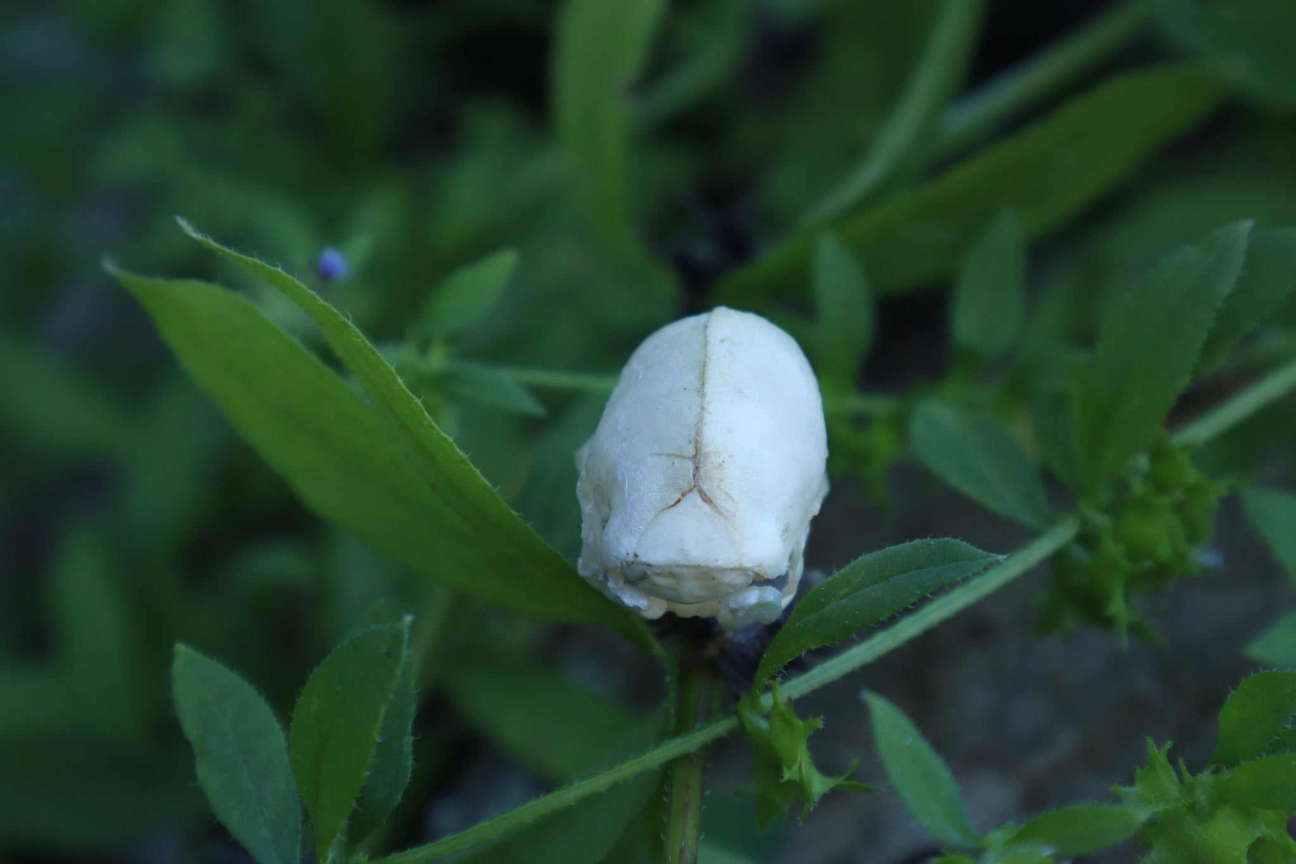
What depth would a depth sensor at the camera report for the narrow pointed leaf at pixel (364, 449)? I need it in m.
About 0.114 m from the camera.

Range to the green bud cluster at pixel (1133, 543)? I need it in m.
The camera is 0.110 m from the green bud cluster at pixel (1133, 543).

